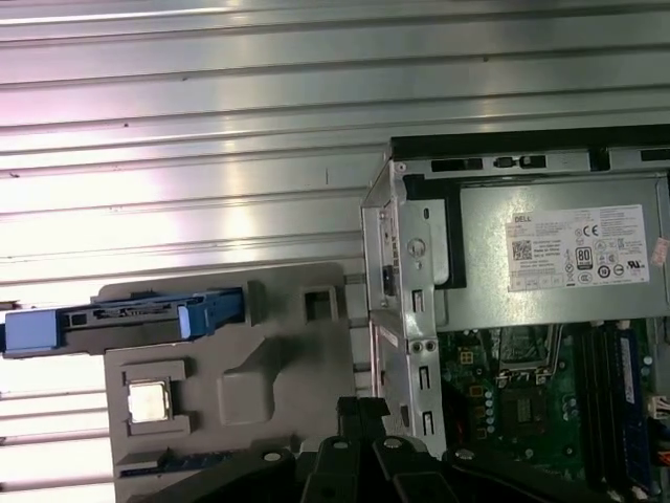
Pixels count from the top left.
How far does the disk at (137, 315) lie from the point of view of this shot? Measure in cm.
about 22.0 centimetres
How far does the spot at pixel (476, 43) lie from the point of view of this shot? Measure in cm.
about 39.3 centimetres
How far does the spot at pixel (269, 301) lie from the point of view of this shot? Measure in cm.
about 36.9 centimetres
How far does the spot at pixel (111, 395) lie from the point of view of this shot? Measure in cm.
about 36.0 centimetres
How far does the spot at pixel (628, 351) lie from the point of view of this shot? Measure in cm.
about 34.2 centimetres
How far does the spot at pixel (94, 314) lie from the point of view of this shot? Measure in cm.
about 22.0 centimetres
